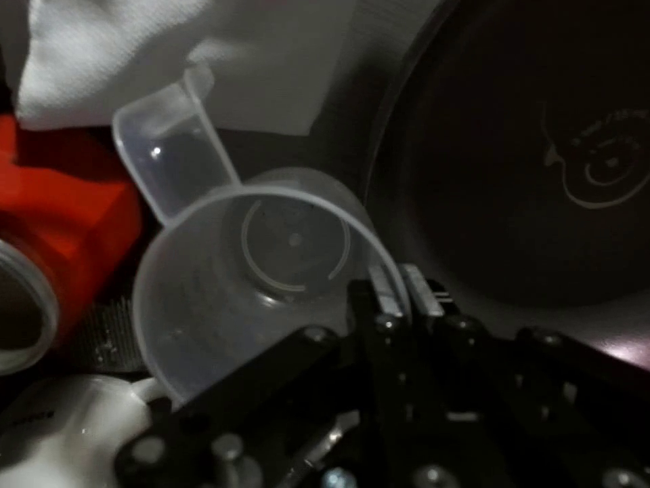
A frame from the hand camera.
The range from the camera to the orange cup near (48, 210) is 8 in.
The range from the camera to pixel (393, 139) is 10 in.
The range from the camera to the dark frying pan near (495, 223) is 12 in.
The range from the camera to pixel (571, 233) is 13 in.
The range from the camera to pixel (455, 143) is 11 in.
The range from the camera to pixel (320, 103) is 10 in.
